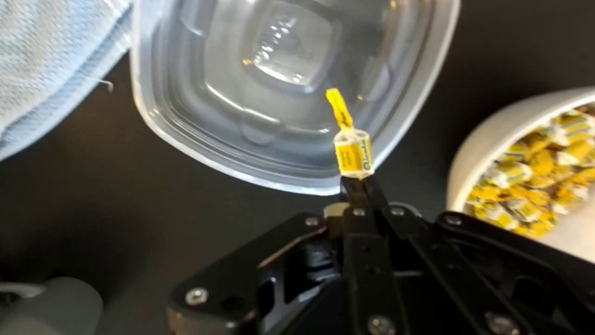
1. Out of the small yellow-and-white wrapped candy seen at <355, 153> and the tub seen at <223, 140>, which one is the farther away? Answer in a sentence.
Of the small yellow-and-white wrapped candy seen at <355, 153> and the tub seen at <223, 140>, the camera is farther from the tub.
2. Out of the spot at pixel <103, 179> and the spot at pixel <314, 265>, which one is the farther away? Answer in a sentence.
Of the spot at pixel <103, 179> and the spot at pixel <314, 265>, the camera is farther from the spot at pixel <103, 179>.
3. Out of the spot at pixel <177, 202> and the spot at pixel <566, 174>, which one is the farther away? Answer in a sentence.
Of the spot at pixel <177, 202> and the spot at pixel <566, 174>, the camera is farther from the spot at pixel <177, 202>.
4. What distance is the spot at pixel <527, 93> from the camera at? Answer in a sentence.
Seen from the camera, the spot at pixel <527, 93> lies at a depth of 255 mm.
5. Find the depth of the spot at pixel <310, 130>. Answer in a sentence.
The spot at pixel <310, 130> has a depth from the camera of 266 mm.
